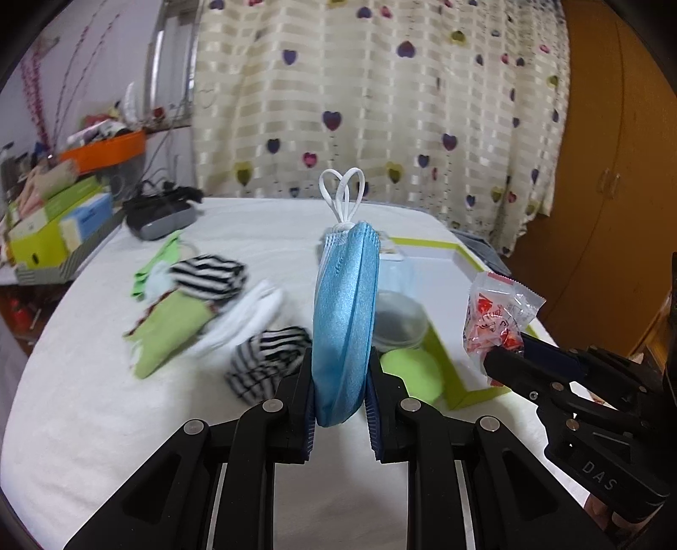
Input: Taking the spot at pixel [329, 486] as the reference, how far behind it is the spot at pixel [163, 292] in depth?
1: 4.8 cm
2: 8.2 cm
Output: 2
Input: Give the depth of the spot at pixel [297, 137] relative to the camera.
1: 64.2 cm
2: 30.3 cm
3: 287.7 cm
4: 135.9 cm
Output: 1
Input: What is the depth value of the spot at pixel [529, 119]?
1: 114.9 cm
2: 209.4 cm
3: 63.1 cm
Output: 3
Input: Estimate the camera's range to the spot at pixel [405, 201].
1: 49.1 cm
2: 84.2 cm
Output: 2
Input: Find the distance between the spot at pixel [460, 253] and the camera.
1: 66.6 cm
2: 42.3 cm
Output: 2
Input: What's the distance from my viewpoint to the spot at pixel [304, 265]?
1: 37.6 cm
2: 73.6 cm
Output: 1
